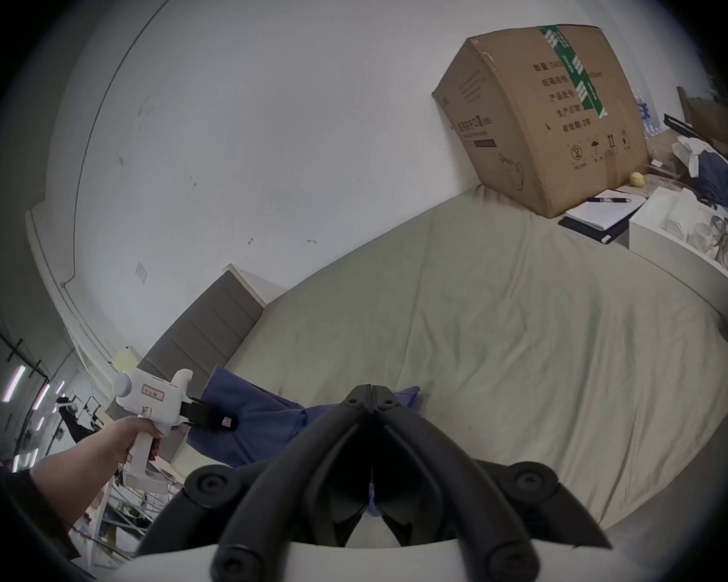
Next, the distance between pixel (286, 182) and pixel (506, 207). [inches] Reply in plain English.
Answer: 40.3 in or so.
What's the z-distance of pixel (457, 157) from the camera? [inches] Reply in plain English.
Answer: It's roughly 36.5 in from the lens.
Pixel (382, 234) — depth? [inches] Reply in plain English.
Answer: That's 45.6 in.
